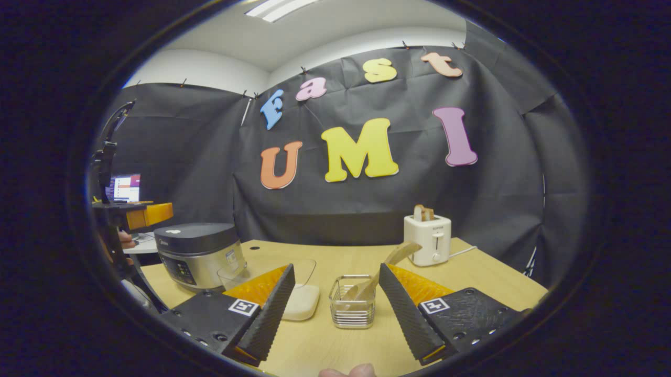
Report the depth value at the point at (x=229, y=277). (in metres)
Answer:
Approximately 0.340 metres.
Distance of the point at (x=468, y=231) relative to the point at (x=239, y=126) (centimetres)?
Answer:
About 181.8 centimetres apart.
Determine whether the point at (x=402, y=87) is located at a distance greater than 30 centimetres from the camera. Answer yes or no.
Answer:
Yes
